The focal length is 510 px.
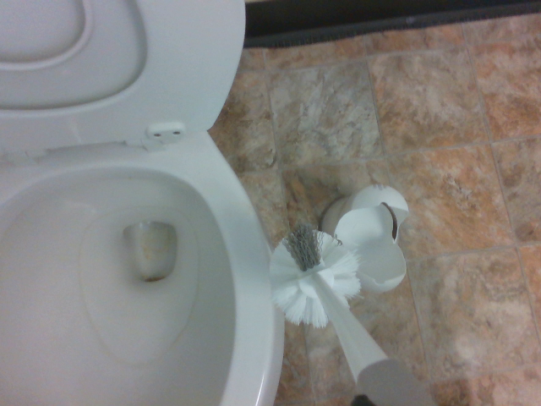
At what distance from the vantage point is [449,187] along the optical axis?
36.83 inches

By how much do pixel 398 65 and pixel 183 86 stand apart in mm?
646

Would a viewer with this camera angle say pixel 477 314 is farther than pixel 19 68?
Yes

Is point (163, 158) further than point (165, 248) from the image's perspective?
No

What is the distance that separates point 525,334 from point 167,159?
685 mm

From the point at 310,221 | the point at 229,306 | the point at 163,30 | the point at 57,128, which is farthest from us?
the point at 310,221

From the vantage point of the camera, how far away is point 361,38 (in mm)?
1002

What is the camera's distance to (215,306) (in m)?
0.62

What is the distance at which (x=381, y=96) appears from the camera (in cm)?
97.8

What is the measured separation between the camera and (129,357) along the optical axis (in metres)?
0.68

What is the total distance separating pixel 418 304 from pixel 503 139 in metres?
0.35

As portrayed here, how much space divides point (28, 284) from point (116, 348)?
14.1cm

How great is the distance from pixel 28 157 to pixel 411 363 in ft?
2.19

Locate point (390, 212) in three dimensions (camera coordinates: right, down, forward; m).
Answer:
(0.190, 0.025, 0.818)

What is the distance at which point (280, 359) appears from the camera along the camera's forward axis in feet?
1.74

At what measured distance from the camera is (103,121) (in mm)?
484

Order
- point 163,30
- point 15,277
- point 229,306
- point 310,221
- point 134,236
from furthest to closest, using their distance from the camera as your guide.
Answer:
1. point 310,221
2. point 134,236
3. point 15,277
4. point 229,306
5. point 163,30

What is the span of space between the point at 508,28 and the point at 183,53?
82.9cm

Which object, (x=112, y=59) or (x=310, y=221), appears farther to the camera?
(x=310, y=221)

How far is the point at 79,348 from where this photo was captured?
658 mm

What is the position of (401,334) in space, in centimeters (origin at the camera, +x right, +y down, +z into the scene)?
(22.0, 23.4, 87.8)

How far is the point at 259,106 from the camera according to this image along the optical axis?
3.193 ft

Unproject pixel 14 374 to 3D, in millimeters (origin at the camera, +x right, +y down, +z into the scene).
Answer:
(-287, 198, 577)
